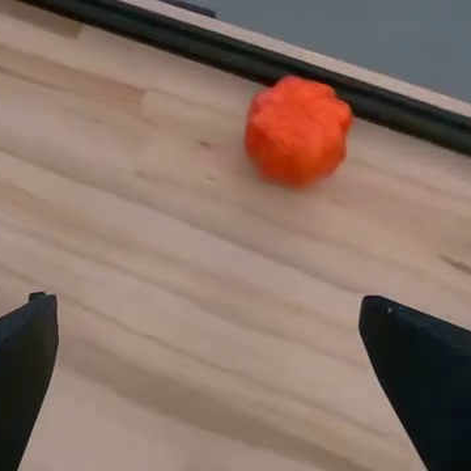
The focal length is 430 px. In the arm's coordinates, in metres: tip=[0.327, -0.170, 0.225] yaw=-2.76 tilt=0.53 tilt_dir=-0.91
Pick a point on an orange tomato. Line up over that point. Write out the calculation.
Orange tomato: at (297, 128)
Spot straight below the gripper: (236, 307)
Error right in the image ≈ 0.044 m
Error up in the image ≈ 0.120 m
Image right, in the arm's axes = (cos(yaw), sin(yaw)) = (cos(-2.76), sin(-2.76)) = (-0.928, -0.372)
Image up, in the arm's axes = (-sin(yaw), cos(yaw)) = (0.372, -0.928)
Move = error right · image right + error up · image up = 0.044 · (-0.928, -0.372) + 0.120 · (0.372, -0.928) = (0.004, -0.128) m
Goal = tip + move = (0.327, -0.170) + (0.004, -0.128) = (0.331, -0.298) m
Length of the move = √(0.004² + (-0.128)²) = 0.128 m
Lined up before the move (within 0.02 m)? 0.128 ≥ 0.02, so no
